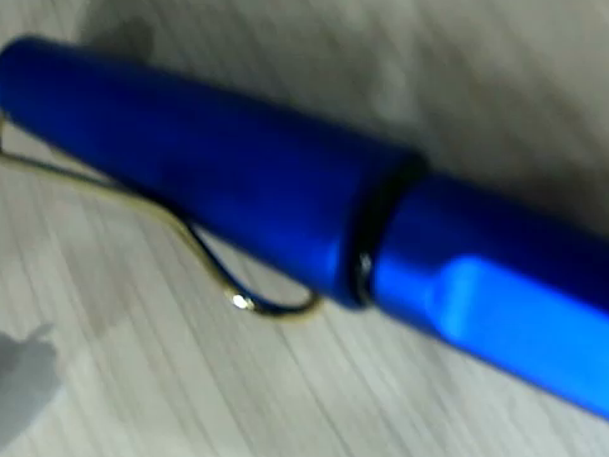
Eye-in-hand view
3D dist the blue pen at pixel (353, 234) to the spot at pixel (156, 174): 22 mm
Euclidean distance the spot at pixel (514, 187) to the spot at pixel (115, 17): 58 mm
